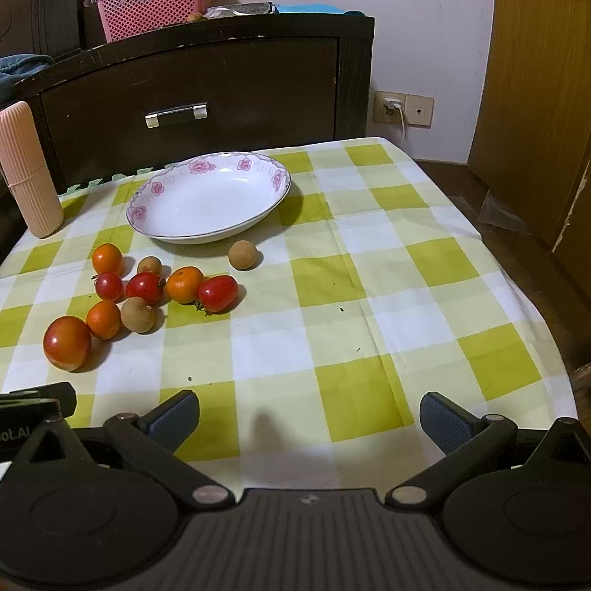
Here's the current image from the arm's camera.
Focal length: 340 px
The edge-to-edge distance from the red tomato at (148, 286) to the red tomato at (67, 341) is 4.9 centimeters.
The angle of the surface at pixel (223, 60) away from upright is 2°.
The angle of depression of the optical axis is 47°.
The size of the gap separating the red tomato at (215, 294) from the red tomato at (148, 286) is 3.4 centimeters.
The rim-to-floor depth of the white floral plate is 2.7 centimeters.
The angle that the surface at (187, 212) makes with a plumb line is 86°.
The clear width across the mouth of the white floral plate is 17.2 centimeters.
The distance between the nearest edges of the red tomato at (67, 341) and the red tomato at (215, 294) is 8.8 centimeters.
